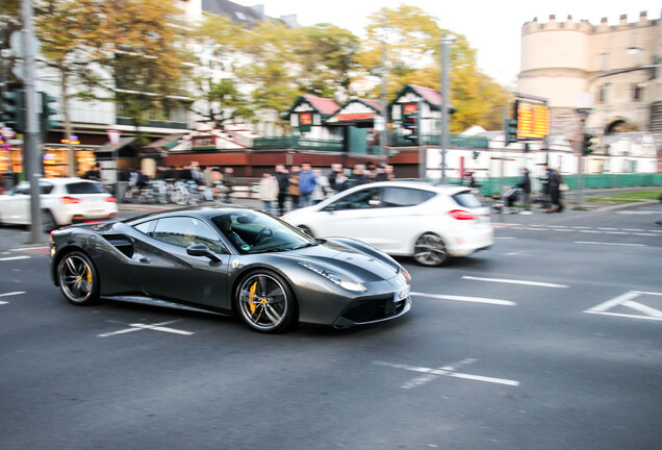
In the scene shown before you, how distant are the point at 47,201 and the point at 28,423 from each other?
13.4 m

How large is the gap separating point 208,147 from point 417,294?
32.7m

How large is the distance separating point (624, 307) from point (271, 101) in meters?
38.7

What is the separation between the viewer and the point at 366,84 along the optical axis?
5125 cm

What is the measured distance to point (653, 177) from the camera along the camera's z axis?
5559 centimetres

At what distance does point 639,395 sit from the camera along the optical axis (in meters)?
4.54

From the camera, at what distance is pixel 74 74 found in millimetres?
30328

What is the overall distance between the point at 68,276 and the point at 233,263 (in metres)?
2.67

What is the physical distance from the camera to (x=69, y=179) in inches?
655

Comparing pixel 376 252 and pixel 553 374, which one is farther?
pixel 376 252

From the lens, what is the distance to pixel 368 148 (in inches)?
1497

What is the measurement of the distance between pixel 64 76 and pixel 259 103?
17.2m

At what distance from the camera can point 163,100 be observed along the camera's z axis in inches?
1326

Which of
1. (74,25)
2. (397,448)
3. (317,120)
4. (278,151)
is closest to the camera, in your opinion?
(397,448)

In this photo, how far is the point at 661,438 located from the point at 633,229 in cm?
1624

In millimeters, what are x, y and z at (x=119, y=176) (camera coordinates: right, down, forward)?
(-12194, -2786, 35844)

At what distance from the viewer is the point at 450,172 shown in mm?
38250

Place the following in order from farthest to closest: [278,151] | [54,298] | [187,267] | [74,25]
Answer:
[278,151] > [74,25] > [54,298] > [187,267]

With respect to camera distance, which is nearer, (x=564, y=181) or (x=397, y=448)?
(x=397, y=448)

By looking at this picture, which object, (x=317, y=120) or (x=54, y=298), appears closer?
(x=54, y=298)

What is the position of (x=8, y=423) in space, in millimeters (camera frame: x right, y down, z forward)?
(-2124, 1307, 4105)

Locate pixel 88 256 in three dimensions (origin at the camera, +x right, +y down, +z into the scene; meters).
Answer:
(-2.90, 0.38, 7.45)

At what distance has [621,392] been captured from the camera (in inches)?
181
